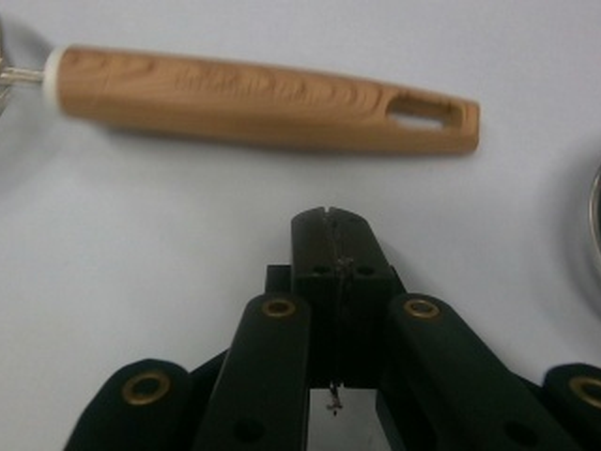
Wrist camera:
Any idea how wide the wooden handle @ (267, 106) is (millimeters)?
About 23 mm
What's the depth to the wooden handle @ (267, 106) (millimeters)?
About 116 mm
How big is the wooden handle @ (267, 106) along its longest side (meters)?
About 0.122 m
